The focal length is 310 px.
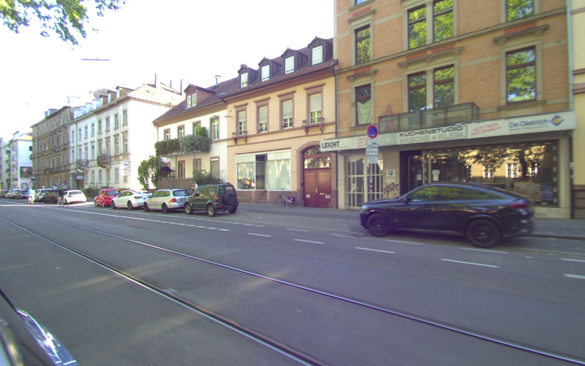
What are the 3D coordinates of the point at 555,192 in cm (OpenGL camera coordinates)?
(1082, -39, -1279)

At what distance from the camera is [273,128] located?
21.8 meters

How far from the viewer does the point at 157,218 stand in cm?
1642

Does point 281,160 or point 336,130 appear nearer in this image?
point 336,130

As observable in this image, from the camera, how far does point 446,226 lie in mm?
8637

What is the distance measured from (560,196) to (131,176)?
127 feet

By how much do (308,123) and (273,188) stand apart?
16.8 ft

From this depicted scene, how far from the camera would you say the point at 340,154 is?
718 inches

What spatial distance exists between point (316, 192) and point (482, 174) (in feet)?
30.5

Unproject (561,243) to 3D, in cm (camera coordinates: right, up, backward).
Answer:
(720, -158, -832)

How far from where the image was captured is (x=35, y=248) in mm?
7636

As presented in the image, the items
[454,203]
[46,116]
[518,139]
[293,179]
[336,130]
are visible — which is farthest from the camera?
[46,116]

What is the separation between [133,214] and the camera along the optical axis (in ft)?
65.3

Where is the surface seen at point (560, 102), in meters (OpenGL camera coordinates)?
(10.42, 3.04, -12.09)

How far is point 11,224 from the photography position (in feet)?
44.5

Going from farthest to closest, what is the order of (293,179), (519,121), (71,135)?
(71,135) > (293,179) > (519,121)

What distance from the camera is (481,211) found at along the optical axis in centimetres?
817

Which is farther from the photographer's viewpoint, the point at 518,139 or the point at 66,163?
the point at 66,163

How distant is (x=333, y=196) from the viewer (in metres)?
18.6

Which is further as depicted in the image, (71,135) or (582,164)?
(71,135)

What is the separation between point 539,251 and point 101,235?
1237 cm

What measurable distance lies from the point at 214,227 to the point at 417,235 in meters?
7.53

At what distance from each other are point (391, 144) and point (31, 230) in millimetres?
15097
